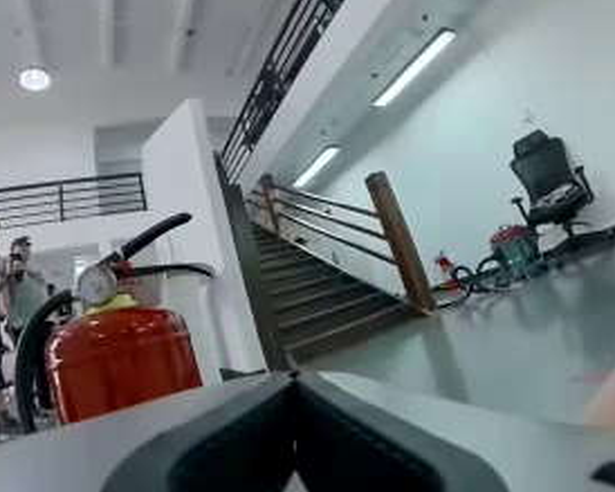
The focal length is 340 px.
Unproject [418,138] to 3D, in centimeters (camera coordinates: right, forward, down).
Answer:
(133.9, 382.6, -128.1)

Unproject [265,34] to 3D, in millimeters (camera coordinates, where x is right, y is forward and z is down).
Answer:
(-820, 6052, -4261)

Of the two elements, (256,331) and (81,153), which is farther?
(81,153)

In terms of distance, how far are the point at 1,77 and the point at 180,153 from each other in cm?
517.2

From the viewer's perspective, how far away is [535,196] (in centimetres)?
269.2

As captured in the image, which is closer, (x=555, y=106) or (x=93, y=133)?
(x=555, y=106)

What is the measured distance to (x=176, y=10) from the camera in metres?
5.04

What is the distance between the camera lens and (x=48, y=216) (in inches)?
187.81

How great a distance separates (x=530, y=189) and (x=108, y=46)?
22.758ft

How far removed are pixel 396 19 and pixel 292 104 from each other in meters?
1.56

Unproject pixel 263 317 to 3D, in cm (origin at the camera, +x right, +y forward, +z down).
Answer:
(-28.0, 215.2, 46.7)

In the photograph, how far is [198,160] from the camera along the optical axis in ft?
7.27

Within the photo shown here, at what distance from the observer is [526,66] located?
2.57 m

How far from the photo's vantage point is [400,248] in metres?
2.82

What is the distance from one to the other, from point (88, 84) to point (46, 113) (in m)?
1.02

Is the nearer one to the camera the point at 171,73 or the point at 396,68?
the point at 396,68

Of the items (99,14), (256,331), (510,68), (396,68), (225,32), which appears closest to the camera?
(256,331)

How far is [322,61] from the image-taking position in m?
3.09

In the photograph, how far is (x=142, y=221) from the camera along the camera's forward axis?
545.7 cm

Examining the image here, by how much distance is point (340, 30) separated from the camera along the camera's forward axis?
9.034 ft

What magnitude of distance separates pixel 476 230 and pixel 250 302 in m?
2.63

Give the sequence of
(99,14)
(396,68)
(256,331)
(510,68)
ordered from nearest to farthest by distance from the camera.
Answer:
(256,331), (510,68), (396,68), (99,14)

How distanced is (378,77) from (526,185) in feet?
6.49
